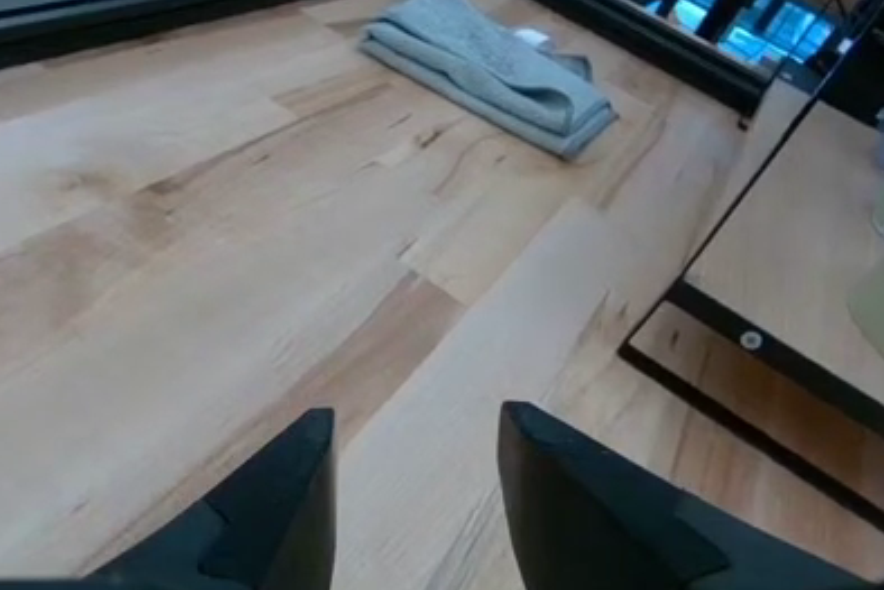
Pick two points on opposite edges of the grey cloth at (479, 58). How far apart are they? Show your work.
Physical span ≈ 16.0 cm
Opposite edges: (394, 7), (600, 130)
Apparent span = √((600 − 394)² + (130 − 7)²) = 240 px
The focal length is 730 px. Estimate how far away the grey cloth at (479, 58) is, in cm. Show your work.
Depth = focal length × physical span / apparent span = 730 × 16.0 / 240 = 48.7 cm
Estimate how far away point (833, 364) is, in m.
0.279
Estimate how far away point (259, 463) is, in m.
0.084
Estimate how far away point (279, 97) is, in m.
0.387
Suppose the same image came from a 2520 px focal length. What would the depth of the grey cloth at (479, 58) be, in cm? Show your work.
Depth = focal length × physical span / apparent span = 2520 × 16.0 / 240 = 168.0 cm
